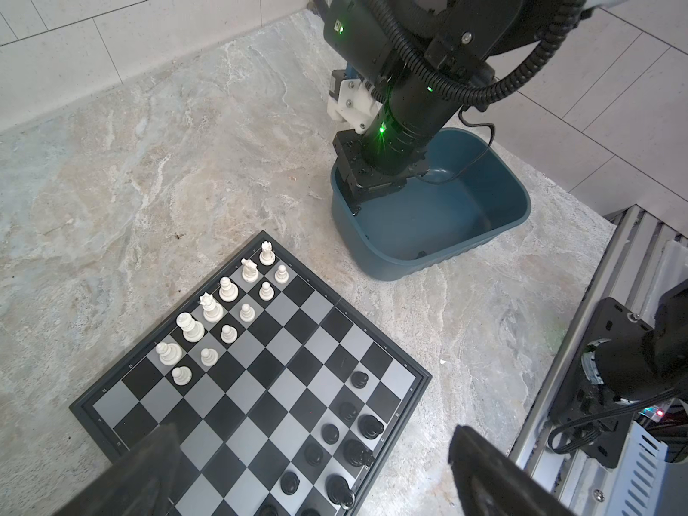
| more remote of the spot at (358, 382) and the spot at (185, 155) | The spot at (185, 155) |
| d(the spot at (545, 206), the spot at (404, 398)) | 39.9 cm |
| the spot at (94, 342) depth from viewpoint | 27.2 cm |
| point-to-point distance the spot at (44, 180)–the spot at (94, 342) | 23.0 cm |
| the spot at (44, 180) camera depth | 34.2 cm |
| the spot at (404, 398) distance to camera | 29.9 cm |
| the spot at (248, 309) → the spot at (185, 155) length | 26.2 cm |
